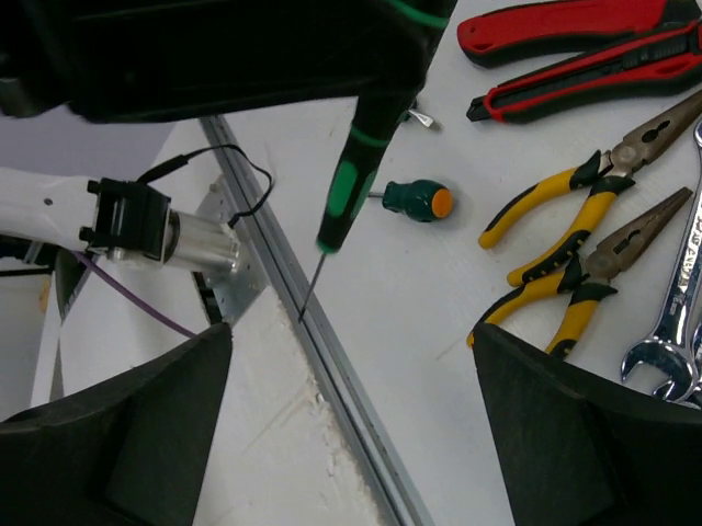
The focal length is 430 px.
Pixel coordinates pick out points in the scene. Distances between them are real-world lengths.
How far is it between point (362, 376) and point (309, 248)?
5.73 inches

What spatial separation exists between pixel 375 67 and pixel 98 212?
15.09 inches

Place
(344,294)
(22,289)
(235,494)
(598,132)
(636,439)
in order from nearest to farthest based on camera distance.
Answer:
1. (636,439)
2. (598,132)
3. (344,294)
4. (235,494)
5. (22,289)

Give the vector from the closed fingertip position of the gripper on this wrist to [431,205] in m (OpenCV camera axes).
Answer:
(0.058, -0.069, 0.175)

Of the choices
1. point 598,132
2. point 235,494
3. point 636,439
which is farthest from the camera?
point 235,494

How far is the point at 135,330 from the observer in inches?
26.89

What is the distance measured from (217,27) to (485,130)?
10.84 inches

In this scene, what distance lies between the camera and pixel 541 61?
31.4cm

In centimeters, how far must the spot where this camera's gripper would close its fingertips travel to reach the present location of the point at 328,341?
26.6

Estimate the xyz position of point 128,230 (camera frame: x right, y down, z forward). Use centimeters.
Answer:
(-21.8, -3.4, 41.0)

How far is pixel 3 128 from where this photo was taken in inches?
23.88

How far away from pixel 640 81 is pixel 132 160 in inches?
28.33

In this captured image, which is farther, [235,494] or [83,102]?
[235,494]

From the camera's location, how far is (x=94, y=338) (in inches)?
31.44

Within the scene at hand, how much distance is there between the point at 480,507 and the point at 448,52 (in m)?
0.360

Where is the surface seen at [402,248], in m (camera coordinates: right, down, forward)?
(0.039, -0.015, 0.370)

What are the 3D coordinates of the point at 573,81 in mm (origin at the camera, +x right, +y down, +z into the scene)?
(144, -123, 285)

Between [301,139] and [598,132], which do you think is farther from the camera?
[301,139]

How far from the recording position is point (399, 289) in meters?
0.365

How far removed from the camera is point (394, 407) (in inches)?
13.74

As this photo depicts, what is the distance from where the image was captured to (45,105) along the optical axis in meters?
0.103

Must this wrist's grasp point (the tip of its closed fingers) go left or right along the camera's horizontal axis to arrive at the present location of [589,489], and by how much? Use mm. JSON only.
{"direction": "right", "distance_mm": 43}

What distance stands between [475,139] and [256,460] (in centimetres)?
37.1

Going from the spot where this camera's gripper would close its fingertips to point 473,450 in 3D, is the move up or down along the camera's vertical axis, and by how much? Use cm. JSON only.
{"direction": "down", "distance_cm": 10.6}

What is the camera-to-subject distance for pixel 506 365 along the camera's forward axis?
0.379 ft

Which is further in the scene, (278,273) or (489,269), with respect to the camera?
(278,273)

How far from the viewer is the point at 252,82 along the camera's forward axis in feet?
0.354
